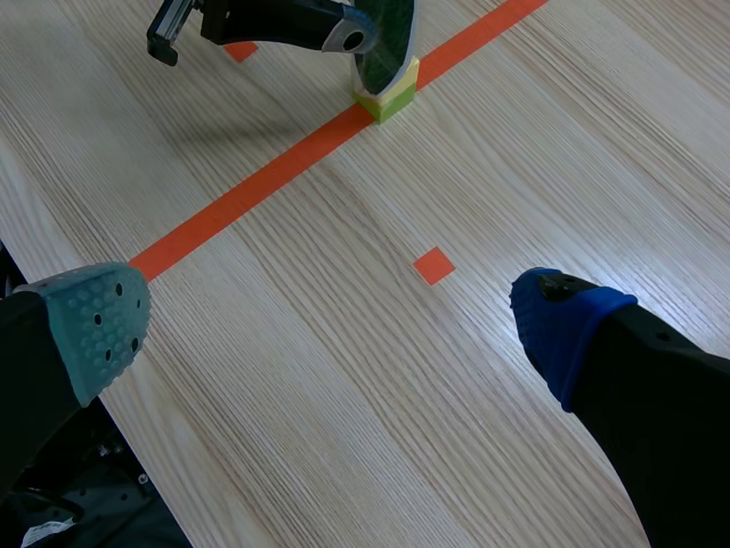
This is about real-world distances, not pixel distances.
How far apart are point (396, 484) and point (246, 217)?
0.188 meters

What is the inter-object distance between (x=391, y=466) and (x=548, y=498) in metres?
0.090

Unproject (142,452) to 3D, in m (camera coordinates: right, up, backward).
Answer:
(-0.133, -0.105, -0.255)

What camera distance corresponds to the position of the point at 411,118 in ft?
1.032

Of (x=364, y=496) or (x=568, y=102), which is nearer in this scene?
(x=364, y=496)

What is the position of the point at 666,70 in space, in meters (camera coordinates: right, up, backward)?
(0.219, 0.149, -0.326)

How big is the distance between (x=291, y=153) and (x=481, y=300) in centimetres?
16.1

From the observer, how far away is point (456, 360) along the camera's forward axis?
0.270 meters

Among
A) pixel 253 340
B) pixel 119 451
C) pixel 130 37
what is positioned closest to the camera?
pixel 253 340

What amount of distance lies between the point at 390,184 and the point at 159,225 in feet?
0.510

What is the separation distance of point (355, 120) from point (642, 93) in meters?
0.211

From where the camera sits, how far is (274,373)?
268 mm

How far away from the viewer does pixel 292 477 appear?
25.2 centimetres

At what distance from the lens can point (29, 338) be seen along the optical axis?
0.077m

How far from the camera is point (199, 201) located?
0.297 m

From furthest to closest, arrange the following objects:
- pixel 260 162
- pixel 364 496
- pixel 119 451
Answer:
pixel 119 451
pixel 260 162
pixel 364 496

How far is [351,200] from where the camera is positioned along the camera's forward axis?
298mm

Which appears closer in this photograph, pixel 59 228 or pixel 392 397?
pixel 392 397

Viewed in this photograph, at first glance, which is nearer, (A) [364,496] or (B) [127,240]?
(A) [364,496]

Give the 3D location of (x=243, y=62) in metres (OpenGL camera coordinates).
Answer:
(-0.095, 0.155, -0.327)

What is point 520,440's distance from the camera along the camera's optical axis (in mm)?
258

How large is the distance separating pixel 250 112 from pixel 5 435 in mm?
281

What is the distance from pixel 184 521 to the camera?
0.246 metres
